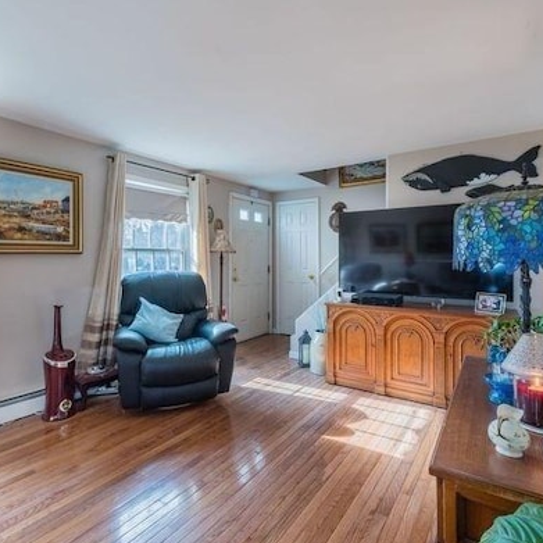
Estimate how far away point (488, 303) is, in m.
3.016
